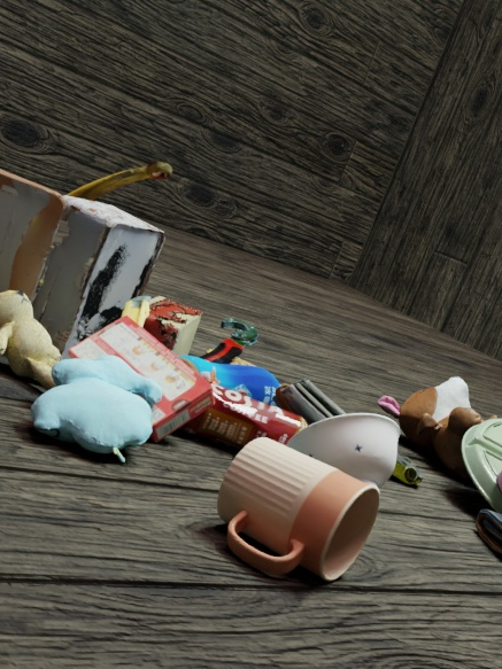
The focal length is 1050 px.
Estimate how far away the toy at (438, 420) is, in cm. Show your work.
Edges: (407, 398), (466, 477)
Real size ≈ 13.7 cm
Apparent size = √((466 - 407)² + (477 - 398)²) = 99 px
Distance from the camera = focal length × real size / apparent size = 1050 × 13.7 / 99 = 145.3 cm
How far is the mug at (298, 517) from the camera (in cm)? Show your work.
Edges: (220, 484), (364, 546)
Real size ≈ 12.5 cm
Apparent size = √((364 - 220)² + (546 - 484)²) = 157 px
Distance from the camera = focal length × real size / apparent size = 1050 × 12.5 / 157 = 83.6 cm
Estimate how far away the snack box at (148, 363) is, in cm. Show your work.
Edges: (98, 330), (190, 420)
Real size ≈ 12.9 cm
Apparent size = √((190 - 98)² + (420 - 330)²) = 129 px
Distance from the camera = focal length × real size / apparent size = 1050 × 12.9 / 129 = 105.0 cm
